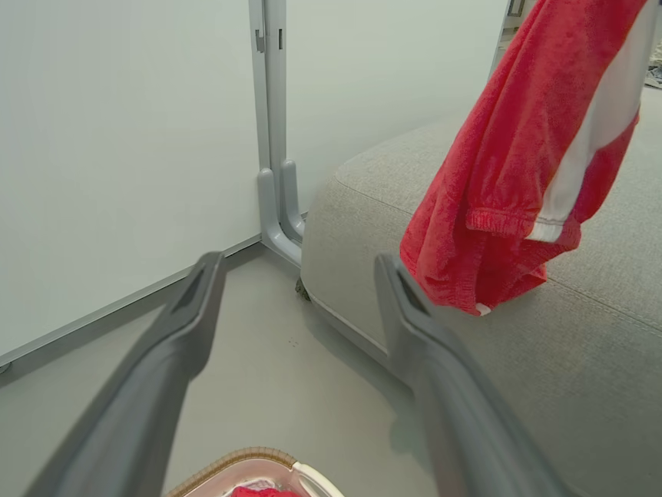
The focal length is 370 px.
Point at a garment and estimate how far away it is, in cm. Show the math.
Pixel: (525, 177)
Edges: (476, 103), (614, 178)
Apparent span = √((614 − 476)² + (178 − 103)²) = 157 px
Real span ≈ 10.9 cm
Depth = focal length × real span ÷ apparent span = 370 × 10.9 ÷ 157 = 25.7 cm
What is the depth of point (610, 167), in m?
0.249
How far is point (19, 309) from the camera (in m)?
0.597
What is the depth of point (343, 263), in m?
0.570
